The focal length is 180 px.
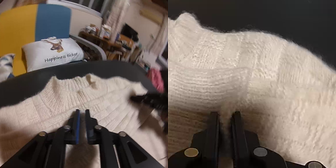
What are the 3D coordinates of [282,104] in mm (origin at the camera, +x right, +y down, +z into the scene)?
(21, 14, 124)

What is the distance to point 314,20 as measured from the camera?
0.197 m

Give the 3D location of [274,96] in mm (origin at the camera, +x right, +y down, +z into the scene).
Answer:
(17, 9, 128)

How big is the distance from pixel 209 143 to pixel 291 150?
2.13 inches

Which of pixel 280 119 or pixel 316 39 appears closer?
pixel 280 119

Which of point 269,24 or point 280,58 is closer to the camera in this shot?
point 280,58

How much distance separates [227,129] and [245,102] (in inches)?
0.96

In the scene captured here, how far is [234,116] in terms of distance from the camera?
0.112 meters

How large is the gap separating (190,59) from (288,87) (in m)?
0.092

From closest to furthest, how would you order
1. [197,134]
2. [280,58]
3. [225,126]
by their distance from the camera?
[197,134] → [225,126] → [280,58]

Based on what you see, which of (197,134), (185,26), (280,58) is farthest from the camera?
(185,26)

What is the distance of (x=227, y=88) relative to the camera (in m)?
0.136

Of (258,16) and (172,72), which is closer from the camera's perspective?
(172,72)

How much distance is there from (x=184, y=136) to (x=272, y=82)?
0.076m

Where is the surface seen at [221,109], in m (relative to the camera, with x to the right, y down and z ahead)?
(-0.021, 0.019, 0.127)

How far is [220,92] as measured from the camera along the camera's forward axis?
0.442 feet

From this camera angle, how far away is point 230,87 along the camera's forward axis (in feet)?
0.446

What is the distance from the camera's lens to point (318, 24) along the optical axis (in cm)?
19.2

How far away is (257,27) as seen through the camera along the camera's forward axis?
19.8 cm

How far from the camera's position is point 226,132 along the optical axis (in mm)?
115

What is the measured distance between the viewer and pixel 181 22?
0.596 feet

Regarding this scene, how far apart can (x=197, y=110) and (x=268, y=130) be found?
0.054m

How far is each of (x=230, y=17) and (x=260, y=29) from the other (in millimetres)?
46
